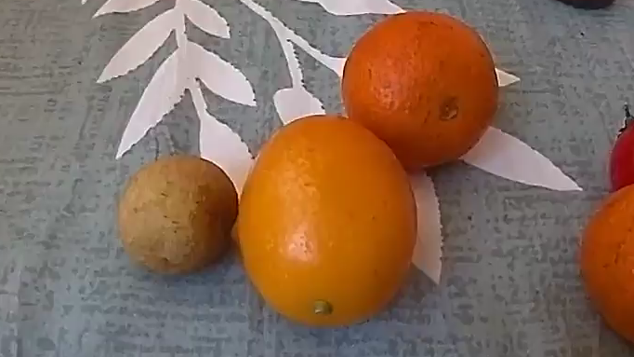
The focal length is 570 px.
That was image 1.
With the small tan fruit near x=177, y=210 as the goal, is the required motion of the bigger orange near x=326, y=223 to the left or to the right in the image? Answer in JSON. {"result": "left"}
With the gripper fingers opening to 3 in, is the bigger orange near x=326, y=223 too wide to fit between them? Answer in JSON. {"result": false}
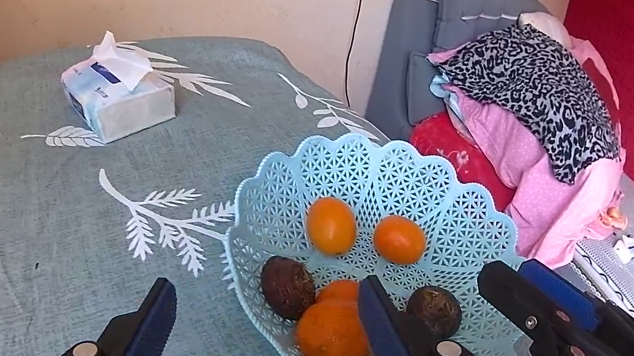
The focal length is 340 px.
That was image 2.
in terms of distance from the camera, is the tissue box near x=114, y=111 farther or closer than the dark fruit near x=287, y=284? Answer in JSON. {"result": "farther"}
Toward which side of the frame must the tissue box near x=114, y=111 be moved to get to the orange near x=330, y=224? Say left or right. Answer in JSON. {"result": "right"}
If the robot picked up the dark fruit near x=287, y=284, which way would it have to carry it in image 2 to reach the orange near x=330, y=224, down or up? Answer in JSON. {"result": "up"}
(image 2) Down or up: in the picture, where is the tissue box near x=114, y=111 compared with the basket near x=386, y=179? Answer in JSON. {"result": "up"}
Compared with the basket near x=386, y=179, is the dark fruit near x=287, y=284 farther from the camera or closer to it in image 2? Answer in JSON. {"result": "closer"}
